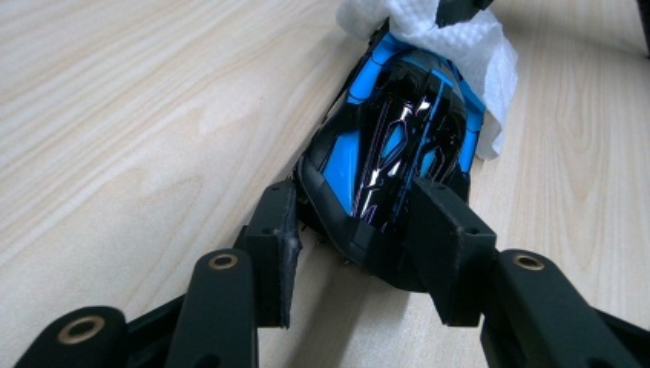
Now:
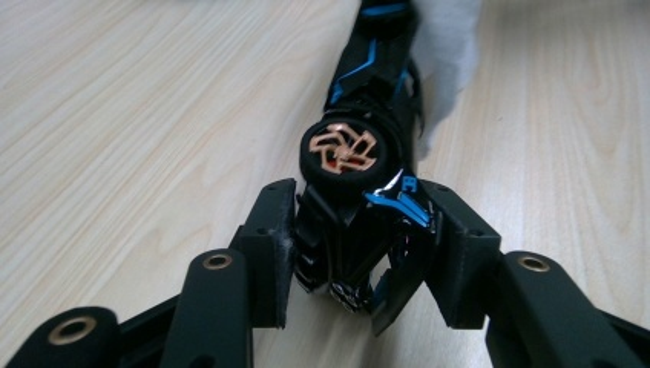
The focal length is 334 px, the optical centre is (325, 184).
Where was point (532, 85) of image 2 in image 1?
[530, 119]
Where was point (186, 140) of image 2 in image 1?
[184, 77]
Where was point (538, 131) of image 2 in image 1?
[529, 162]
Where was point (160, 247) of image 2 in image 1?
[140, 188]
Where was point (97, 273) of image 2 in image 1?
[57, 202]
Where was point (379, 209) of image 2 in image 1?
moved
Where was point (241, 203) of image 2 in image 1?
[239, 161]
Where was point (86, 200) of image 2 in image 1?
[52, 113]
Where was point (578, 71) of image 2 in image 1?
[568, 117]
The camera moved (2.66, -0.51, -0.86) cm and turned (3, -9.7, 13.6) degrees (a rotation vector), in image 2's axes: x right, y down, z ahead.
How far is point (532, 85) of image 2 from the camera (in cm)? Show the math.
Same point in image 1: (530, 119)
Lens distortion: small
With the camera's turn undone = (530, 119) rotated by (-3, 9.7, -13.6) degrees = (591, 71)
Disparity in x = 591 - 532 = 59 px
Pixels from centre = 591 - 325 = 266 px
Depth = (focal length * move right - pixels from centre * move ahead) / disparity = (334 * 2.66 - 266 * (-0.86)) / 59 = (888.44 - (-228.76)) / 59 = 1117.2 / 59 = 18.9 cm
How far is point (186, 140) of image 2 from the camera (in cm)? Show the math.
Same point in image 1: (184, 77)
Lens distortion: small
With the camera's turn undone = (184, 77) rotated by (-3, 9.7, -13.6) degrees = (230, 128)
Disparity in x = 230 - 186 = 44 px
Pixels from centre = 230 - 325 = -95 px
Depth = (focal length * move right - pixels from centre * move ahead) / disparity = (334 * 2.66 - (-95) * (-0.86)) / 44 = (888.44 - 81.7) / 44 = 806.74 / 44 = 18.3 cm
